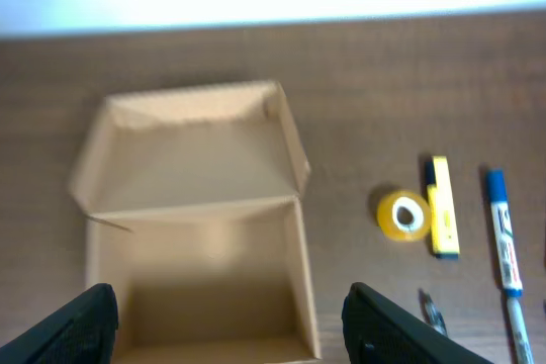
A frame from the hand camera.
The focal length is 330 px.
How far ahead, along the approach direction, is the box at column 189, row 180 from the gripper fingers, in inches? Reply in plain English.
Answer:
About 8.9 inches.
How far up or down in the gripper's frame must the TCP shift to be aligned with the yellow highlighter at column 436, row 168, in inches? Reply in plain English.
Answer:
Move 3.1 inches down.
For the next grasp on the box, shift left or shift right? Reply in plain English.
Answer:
Pretty sure it's left.
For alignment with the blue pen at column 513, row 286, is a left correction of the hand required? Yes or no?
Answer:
no
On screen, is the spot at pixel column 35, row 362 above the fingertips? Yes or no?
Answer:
No.
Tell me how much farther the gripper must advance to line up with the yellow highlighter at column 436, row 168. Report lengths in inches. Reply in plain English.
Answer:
The yellow highlighter is 11.0 inches ahead.
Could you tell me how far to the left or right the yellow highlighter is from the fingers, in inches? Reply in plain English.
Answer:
Estimate: 9.1 inches to the right.
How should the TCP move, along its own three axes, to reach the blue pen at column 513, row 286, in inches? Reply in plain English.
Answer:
Go 11.7 inches to the right, 7.1 inches down and 7.7 inches forward.
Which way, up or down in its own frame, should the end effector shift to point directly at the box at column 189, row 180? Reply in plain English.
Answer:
In the gripper's frame, pointing straight at the box at column 189, row 180 requires the gripper to move down.
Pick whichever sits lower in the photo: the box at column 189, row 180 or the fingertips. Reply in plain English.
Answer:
In the photo, the fingertips appear lower than the box at column 189, row 180.
